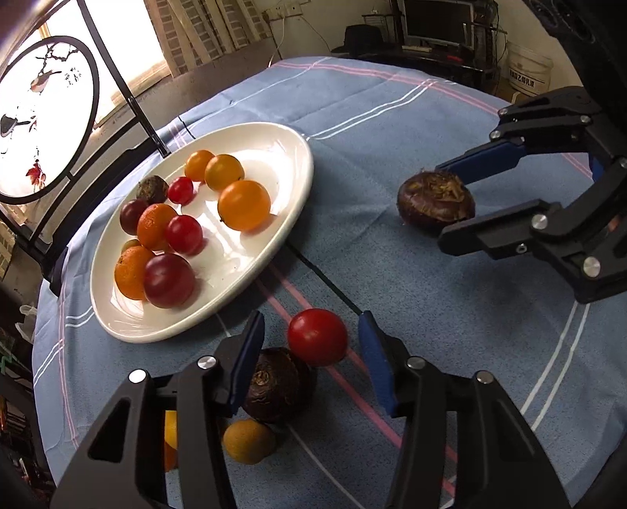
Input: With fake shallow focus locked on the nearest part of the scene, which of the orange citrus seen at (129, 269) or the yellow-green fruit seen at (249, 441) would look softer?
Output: The orange citrus.
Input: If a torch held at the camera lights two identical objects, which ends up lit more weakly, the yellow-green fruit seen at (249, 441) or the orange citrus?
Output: The orange citrus.
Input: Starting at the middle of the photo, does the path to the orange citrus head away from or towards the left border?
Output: Towards.
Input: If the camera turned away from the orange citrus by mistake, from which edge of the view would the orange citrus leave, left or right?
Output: Left.
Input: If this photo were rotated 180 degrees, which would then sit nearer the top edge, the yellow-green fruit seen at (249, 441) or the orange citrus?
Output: The yellow-green fruit.
